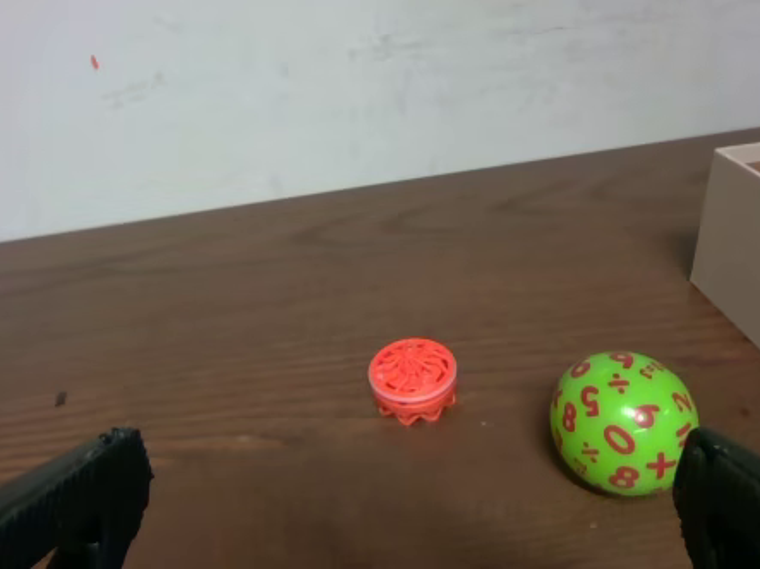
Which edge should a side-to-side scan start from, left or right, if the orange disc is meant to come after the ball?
right
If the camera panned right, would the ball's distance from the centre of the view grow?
no
